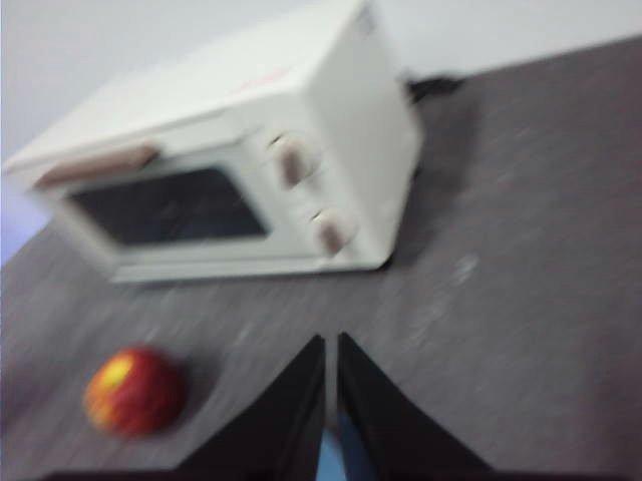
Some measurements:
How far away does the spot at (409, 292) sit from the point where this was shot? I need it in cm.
I'd say 39.6 cm.
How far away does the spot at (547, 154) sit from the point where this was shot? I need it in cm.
I'd say 46.4 cm.
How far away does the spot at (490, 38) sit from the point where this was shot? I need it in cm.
I'd say 62.7 cm.
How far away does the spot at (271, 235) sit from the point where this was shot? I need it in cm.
I'd say 41.6 cm.
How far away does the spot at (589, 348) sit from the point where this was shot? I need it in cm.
I'd say 30.1 cm.
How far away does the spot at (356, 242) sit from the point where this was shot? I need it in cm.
I'd say 37.9 cm.
